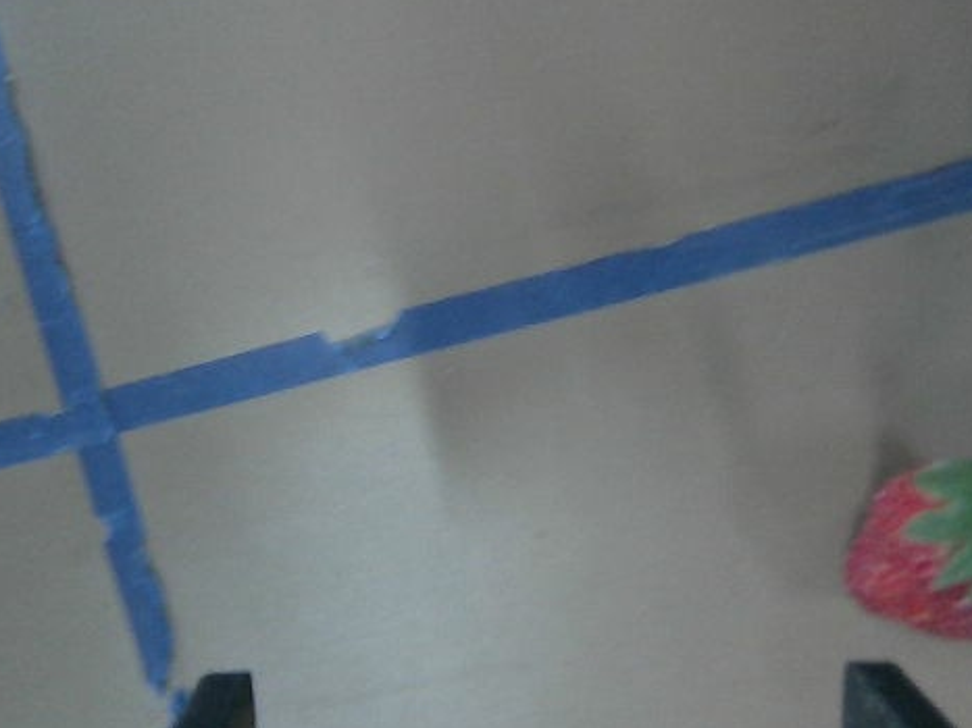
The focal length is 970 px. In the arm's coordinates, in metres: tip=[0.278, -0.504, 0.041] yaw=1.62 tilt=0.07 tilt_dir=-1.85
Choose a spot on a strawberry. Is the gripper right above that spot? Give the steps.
Strawberry: pixel (954, 548)
Spot straight below the gripper: (543, 593)
Gap right in the picture ≈ 0.072 m
Gap up in the picture ≈ 0.018 m
Picture right, in the arm's axes = (cos(yaw), sin(yaw)) = (cos(1.62), sin(1.62)) = (-0.049, 0.999)
Picture up, in the arm's axes = (-sin(yaw), cos(yaw)) = (-0.999, -0.049)
Move = gap right × picture right + gap up × picture up = 0.072 × (-0.049, 0.999) + 0.018 × (-0.999, -0.049) = (-0.022, 0.071) m
Target = tip + move = (0.278, -0.504) + (-0.022, 0.071) = (0.256, -0.433) m
Length of the move = √((-0.022)² + 0.071²) = 0.074 m
Lined up (within 0.02 m)? 0.074 ≥ 0.02, so no
